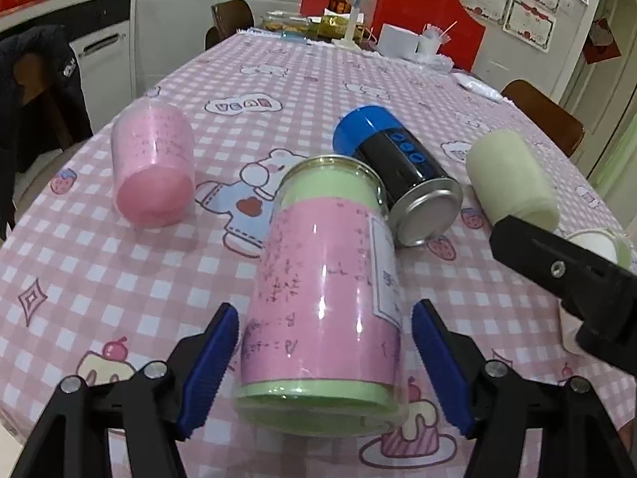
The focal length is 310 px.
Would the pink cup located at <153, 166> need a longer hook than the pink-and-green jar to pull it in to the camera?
yes
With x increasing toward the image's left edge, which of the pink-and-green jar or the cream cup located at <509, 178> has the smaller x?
the cream cup
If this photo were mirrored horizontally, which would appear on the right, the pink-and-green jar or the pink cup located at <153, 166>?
the pink cup
